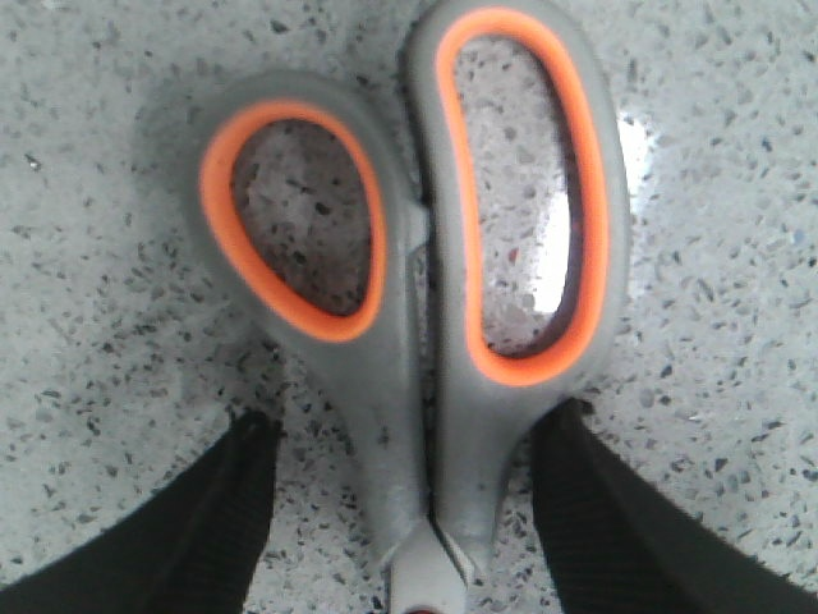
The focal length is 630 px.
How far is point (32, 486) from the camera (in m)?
0.131
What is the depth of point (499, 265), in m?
0.119
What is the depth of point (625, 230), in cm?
11.0
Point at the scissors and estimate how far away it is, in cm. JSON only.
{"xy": [432, 530], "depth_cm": 11.9}
